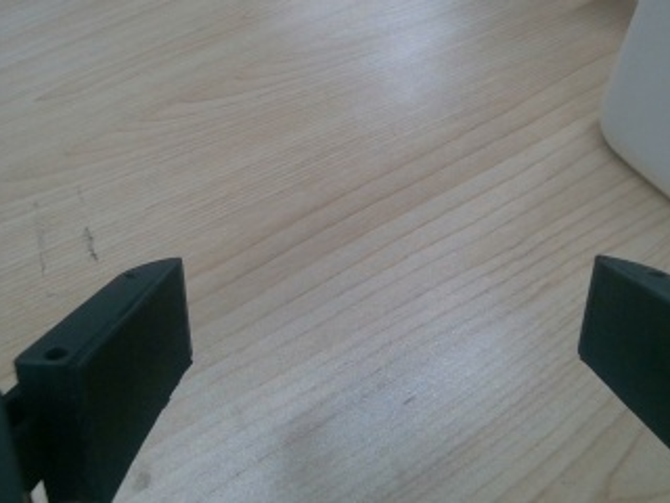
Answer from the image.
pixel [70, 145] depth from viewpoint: 0.23 meters
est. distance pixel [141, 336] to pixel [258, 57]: 0.21 meters
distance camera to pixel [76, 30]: 0.29 meters
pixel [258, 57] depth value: 0.25 meters
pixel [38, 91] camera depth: 0.26 meters
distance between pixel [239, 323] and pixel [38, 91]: 0.20 meters
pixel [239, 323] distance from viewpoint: 0.16 meters
